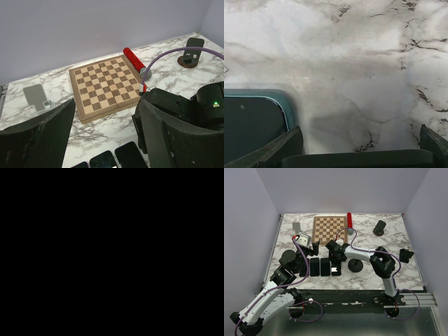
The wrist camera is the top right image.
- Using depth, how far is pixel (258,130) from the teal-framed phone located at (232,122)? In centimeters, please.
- 1.7 cm
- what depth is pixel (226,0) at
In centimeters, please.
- 15.0 cm
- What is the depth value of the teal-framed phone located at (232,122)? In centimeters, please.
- 16.5 cm
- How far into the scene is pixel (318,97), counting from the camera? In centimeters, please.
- 15.5 cm
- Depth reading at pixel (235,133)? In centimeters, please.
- 16.7 cm
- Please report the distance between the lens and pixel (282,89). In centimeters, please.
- 16.0 cm
